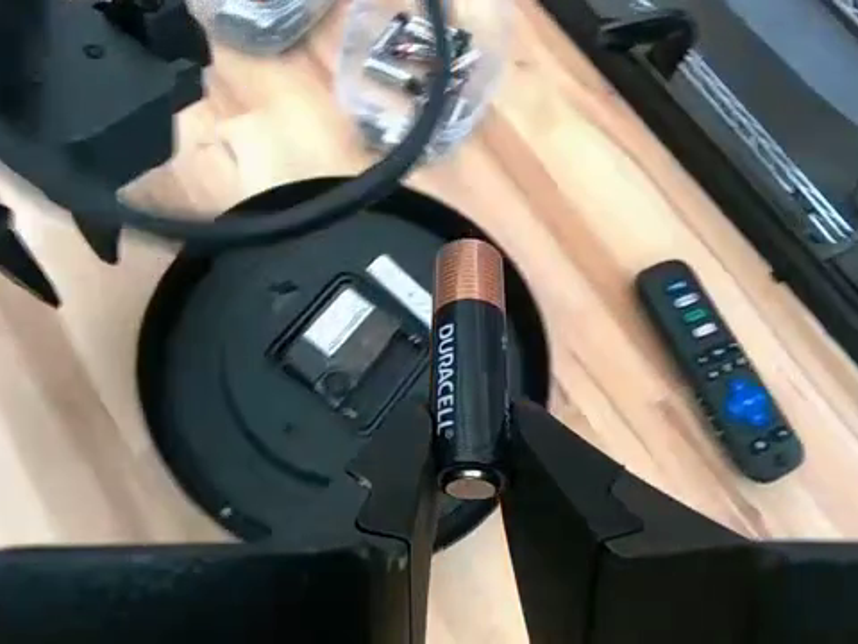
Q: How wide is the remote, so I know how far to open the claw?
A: 3.7 cm
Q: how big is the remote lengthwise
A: 13.8 cm
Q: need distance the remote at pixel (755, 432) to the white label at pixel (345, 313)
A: 23.9 cm
